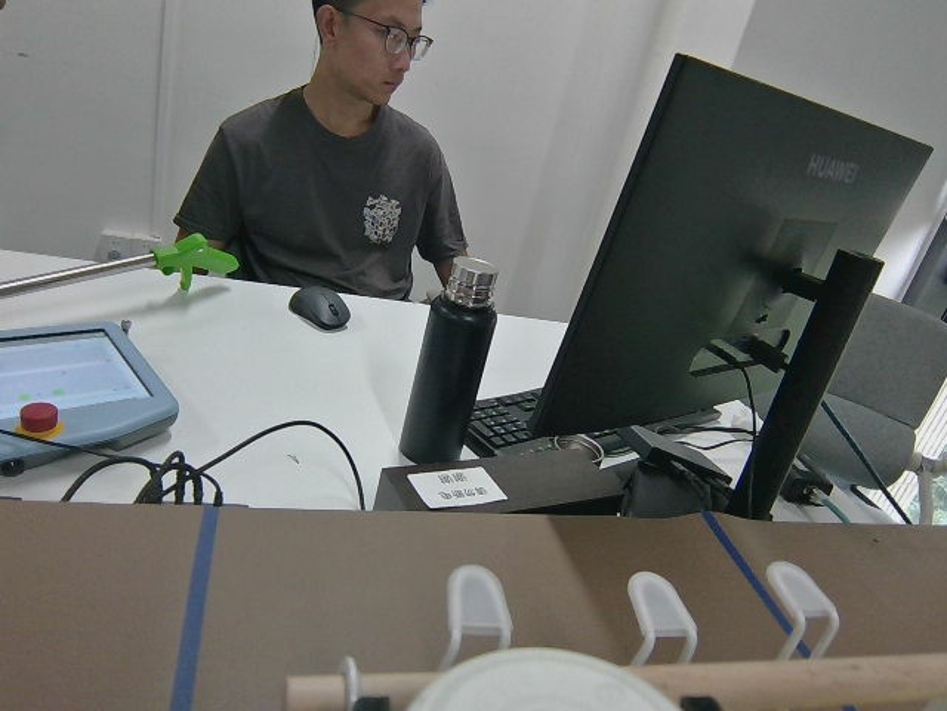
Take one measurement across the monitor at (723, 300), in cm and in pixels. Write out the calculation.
Physical size ≈ 31.3 cm
Endpoints: (678, 415), (804, 99)
Size in pixels = √((804 − 678)² + (415 − 99)²) = 340 px
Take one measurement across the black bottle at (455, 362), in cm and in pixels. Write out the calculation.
Physical size ≈ 6.6 cm
Endpoints: (421, 354), (482, 369)
Size in pixels = √((482 − 421)² + (369 − 354)²) = 63 px
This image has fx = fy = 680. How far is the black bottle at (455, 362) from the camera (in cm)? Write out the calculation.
Distance = focal length × physical size ÷ size in pixels = 680 × 6.6 ÷ 63 = 71.2 cm
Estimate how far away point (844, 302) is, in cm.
62.4
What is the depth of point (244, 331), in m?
0.93
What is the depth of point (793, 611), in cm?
26.0
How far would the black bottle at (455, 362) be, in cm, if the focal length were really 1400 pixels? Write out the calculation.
Distance = focal length × physical size ÷ size in pixels = 1400 × 6.6 ÷ 63 = 146.7 cm
